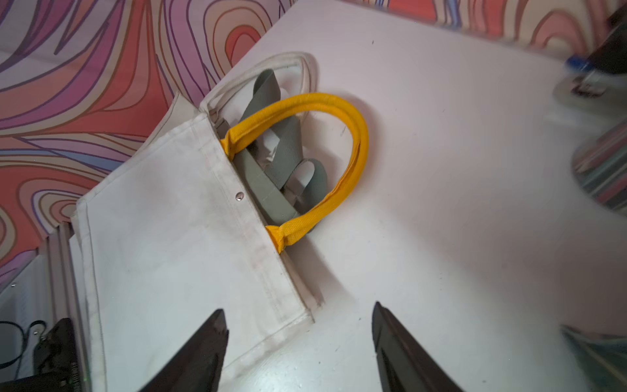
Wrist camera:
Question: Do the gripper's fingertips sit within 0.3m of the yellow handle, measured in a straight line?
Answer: Yes

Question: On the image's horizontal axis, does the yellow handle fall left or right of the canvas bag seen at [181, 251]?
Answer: Right

